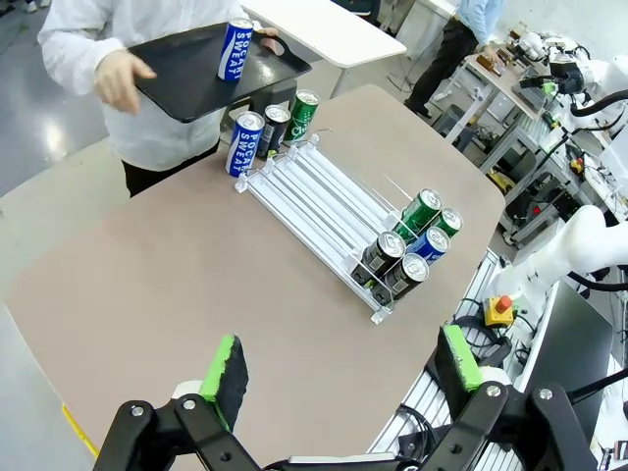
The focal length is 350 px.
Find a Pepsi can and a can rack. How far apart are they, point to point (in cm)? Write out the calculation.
Pepsi can: pixel (430, 245), depth: about 59.2 cm
Can rack: pixel (335, 215), depth: about 73.0 cm
Gap in the image plane: about 17.2 cm
Depth gap = 73.0 - 59.2 = 13.8 cm
Distance = sqrt(gap in the image plane^2 + depth gap^2) = sqrt(17.2^2 + 13.8^2) = 22.1 cm
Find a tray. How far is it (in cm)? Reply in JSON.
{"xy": [186, 88], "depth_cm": 54.2}
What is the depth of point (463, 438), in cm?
8.1
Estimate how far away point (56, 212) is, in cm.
139.4
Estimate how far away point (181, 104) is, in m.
0.521
